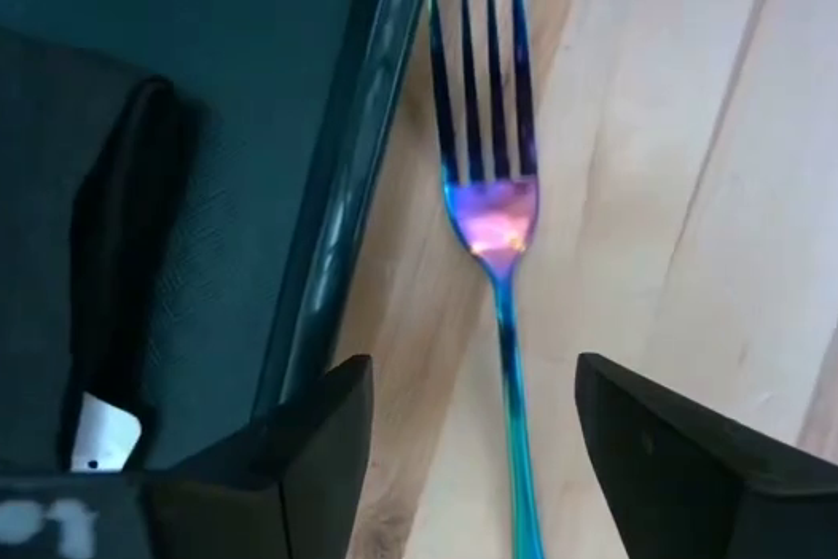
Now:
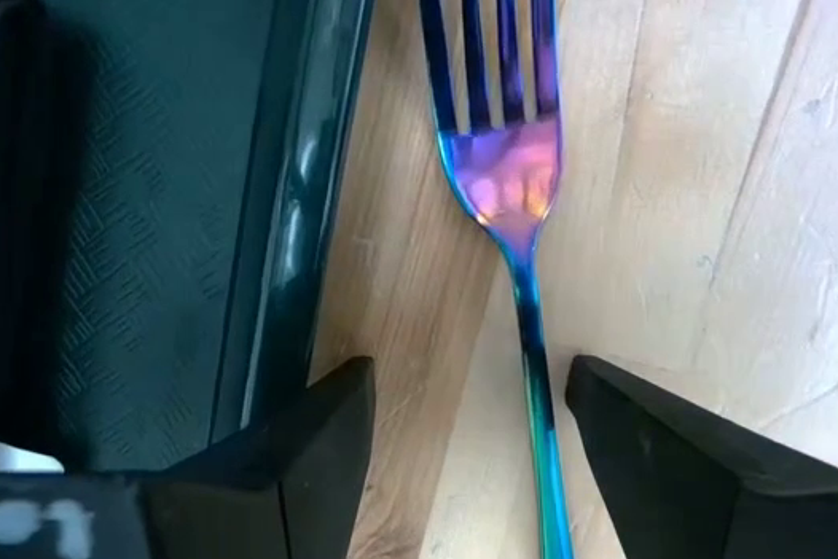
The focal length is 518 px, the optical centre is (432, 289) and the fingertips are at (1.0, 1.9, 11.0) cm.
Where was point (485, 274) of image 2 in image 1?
[476, 295]
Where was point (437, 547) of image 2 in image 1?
[426, 521]
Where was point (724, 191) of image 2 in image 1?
[665, 241]
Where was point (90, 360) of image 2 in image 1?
[168, 344]
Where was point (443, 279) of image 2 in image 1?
[443, 298]
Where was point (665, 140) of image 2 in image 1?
[618, 201]
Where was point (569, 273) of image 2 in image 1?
[542, 298]
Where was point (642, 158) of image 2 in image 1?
[600, 213]
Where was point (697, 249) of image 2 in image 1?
[645, 285]
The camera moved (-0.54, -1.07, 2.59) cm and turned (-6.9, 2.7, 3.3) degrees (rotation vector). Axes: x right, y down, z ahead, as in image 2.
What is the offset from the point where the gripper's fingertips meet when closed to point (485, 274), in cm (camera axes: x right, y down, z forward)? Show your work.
Match in image 1: (476, 295)
Lens distortion: small
With the camera's turn undone = (476, 295) rotated by (6.9, -2.7, -3.3) degrees = (450, 231)
Parallax in y = 231 - 274 = -43 px
Pixels from centre = 231 - 289 = -58 px
Depth = (focal length * move down - pixels from centre * move ahead) / parallax = (518 * (-1.07) - (-58) * 2.59) / (-43) = (-554.26 - (-150.22)) / (-43) = -404.04 / (-43) = 9.4 cm
Right of the camera = (x - centre x) * depth / focal length = (485 - 432) * 9.4 / 518 = 1.0 cm
Down from the camera = (y - centre y) * depth / focal length = (274 - 289) * 9.4 / 518 = -0.3 cm
From the fingertips = (right, down, depth) - fingertips = (1.0, -0.3, 9.4) - (1.0, 1.9, 11.0) = (0.0, -2.2, -1.6) cm
Between the fingers? no
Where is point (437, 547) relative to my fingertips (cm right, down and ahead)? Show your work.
Match in image 1: (426, 521)
Lens distortion: small
With the camera's turn undone = (426, 521) rotated by (6.9, -2.7, -3.3) degrees = (413, 450)
Parallax in y = 450 - 547 = -97 px
Pixels from centre = 450 - 289 = 161 px
Depth = (focal length * move down - pixels from centre * move ahead) / parallax = (518 * (-1.07) - 161 * 2.59) / (-97) = (-554.26 - 416.99) / (-97) = -971.25 / (-97) = 10.0 cm
Right of the camera = (x - centre x) * depth / focal length = (437 - 432) * 10.0 / 518 = 0.1 cm
Down from the camera = (y - centre y) * depth / focal length = (547 - 289) * 10.0 / 518 = 5.0 cm
From the fingertips = (right, down, depth) - fingertips = (0.1, 5.0, 10.0) - (1.0, 1.9, 11.0) = (-0.9, 3.1, -1.0) cm
Between the fingers? no
